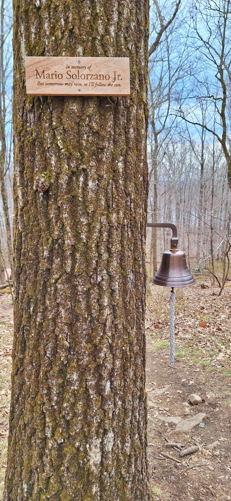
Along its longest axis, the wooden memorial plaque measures 1.1 feet.
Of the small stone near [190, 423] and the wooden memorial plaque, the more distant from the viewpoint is the small stone.
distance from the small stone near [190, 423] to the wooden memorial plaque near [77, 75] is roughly 7.1 feet
